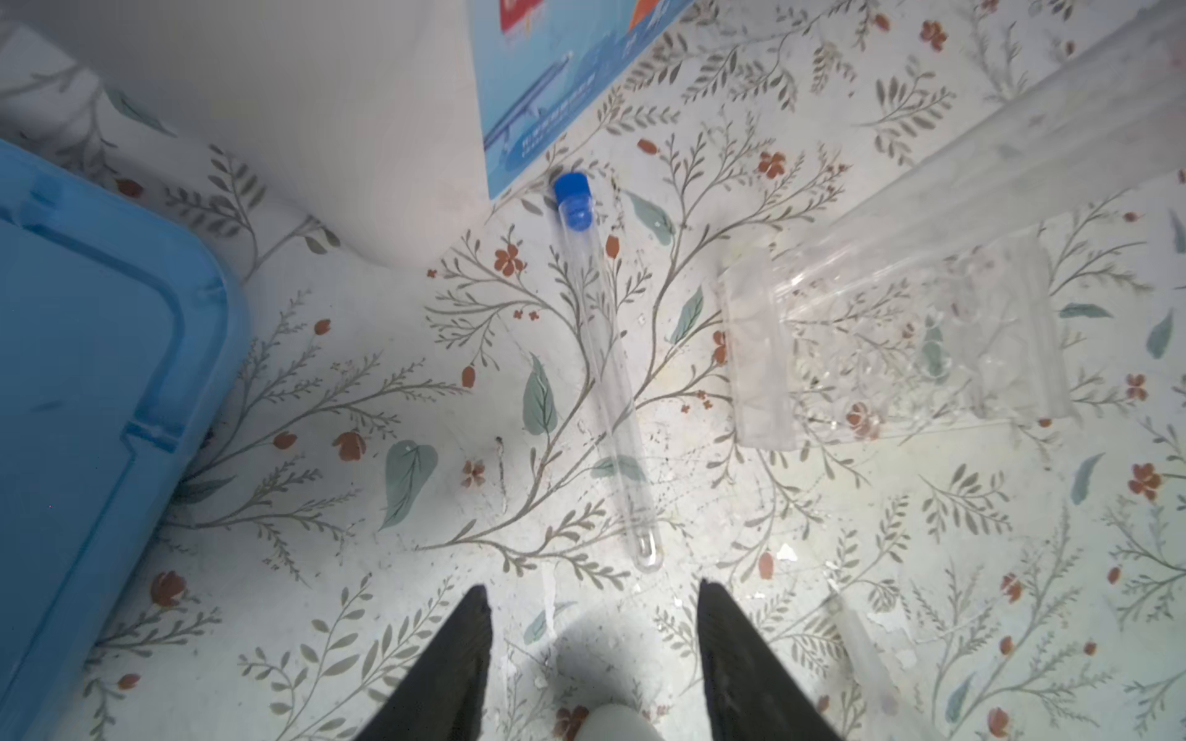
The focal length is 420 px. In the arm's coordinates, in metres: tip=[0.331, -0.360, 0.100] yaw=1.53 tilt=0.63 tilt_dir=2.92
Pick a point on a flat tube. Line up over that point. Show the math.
Flat tube: at (603, 359)
Where the gripper would land: (562, 532)
Gap right in the picture ≈ 0.017 m
Gap up in the picture ≈ 0.070 m
Picture right, in the arm's axes = (cos(yaw), sin(yaw)) = (cos(1.53), sin(1.53)) = (0.041, 0.999)
Picture up, in the arm's axes = (-sin(yaw), cos(yaw)) = (-0.999, 0.041)
Move = gap right * picture right + gap up * picture up = 0.017 * (0.041, 0.999) + 0.070 * (-0.999, 0.041) = (-0.069, 0.020) m
New position = tip + move = (0.331, -0.360) + (-0.069, 0.020) = (0.262, -0.340) m
Length of the move = sqrt((-0.069)^2 + 0.020^2) = 0.072 m
Lined up before moving (within 0.02 m)? 0.072 >= 0.02, so no
